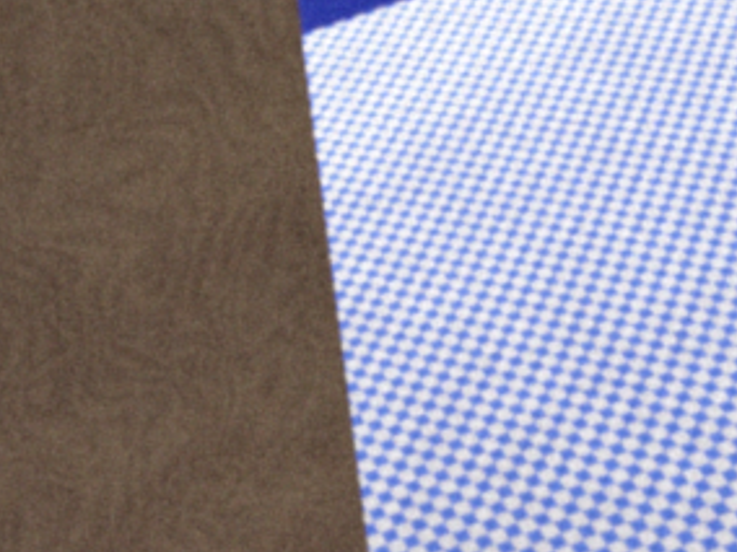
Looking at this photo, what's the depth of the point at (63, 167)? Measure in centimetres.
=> 31.7
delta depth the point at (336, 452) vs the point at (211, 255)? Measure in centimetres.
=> 6.8
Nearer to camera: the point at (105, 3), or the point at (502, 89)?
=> point at (105, 3)
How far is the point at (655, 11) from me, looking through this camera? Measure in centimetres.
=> 124.0
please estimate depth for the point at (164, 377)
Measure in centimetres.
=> 36.9
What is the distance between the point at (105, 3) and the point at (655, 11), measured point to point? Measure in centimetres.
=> 98.6
